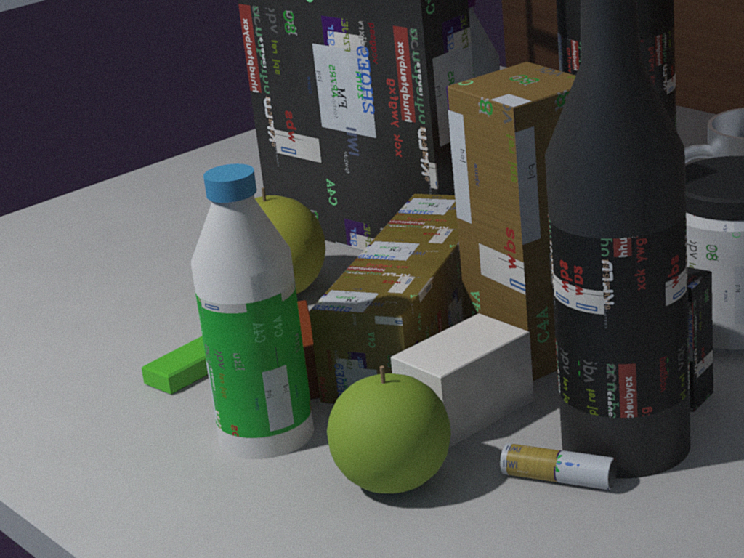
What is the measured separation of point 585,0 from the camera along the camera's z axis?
830 mm

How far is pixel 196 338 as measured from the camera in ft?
3.626

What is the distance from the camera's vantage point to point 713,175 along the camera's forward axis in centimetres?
103.4

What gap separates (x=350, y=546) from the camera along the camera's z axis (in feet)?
2.875

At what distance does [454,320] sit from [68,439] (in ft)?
0.883

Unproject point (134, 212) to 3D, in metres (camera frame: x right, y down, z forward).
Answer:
(-0.207, -0.058, 1.387)

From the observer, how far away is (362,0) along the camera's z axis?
115.6 cm

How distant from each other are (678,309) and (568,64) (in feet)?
1.200

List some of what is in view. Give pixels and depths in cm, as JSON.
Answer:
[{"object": "box", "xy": [390, 296], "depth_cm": 101.2}, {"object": "battery", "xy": [559, 466], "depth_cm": 90.5}]

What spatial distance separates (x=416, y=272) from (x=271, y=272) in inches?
5.61

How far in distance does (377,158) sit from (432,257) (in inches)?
6.62

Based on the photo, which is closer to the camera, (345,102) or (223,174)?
(223,174)

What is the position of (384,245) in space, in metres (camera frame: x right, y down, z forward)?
(0.009, -0.023, 1.090)

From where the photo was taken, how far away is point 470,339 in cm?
98.3

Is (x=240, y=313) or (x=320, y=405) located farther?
(x=320, y=405)

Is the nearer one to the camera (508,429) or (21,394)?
(508,429)

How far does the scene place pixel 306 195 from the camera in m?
1.280

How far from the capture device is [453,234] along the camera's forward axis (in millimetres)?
1095
